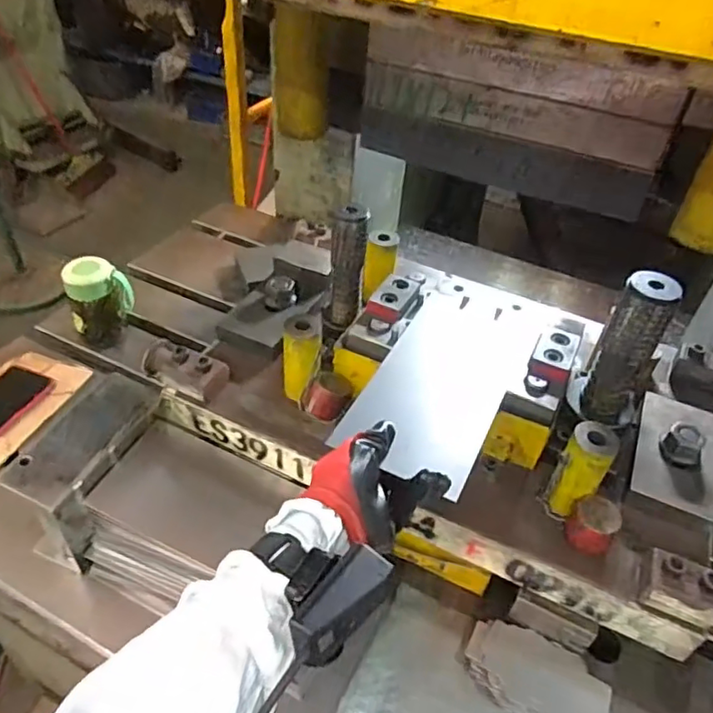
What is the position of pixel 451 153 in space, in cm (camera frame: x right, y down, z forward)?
(7.4, -16.0, 47.0)

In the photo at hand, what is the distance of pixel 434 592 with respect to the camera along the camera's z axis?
0.64 m

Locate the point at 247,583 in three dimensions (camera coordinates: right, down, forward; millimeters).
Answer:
(-65, 135, 355)

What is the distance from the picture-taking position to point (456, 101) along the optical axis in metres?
0.44

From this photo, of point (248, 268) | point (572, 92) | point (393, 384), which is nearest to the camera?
point (572, 92)

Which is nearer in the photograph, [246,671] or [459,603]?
[246,671]

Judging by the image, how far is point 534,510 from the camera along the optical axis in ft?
1.92

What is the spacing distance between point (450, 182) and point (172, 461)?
161.0cm

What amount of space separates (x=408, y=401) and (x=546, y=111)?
276 mm

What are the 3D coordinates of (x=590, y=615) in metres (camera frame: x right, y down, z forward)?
(0.215, 0.237, 0.549)

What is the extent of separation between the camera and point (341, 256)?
641mm

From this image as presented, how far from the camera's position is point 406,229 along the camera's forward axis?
1623mm

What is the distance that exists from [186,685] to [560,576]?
36.3 cm

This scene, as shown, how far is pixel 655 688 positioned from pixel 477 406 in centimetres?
35.0

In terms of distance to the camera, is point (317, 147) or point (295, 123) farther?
point (317, 147)

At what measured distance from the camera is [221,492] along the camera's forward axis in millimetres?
632

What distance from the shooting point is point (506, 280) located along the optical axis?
4.952ft

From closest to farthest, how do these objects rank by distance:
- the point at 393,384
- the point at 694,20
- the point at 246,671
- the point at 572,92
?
the point at 694,20 → the point at 246,671 → the point at 572,92 → the point at 393,384

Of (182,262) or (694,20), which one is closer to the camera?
(694,20)

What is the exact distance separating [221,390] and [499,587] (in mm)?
374

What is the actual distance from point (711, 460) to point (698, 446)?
0.73 inches

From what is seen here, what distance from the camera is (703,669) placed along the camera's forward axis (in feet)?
1.97

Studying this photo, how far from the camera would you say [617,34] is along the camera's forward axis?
0.18m
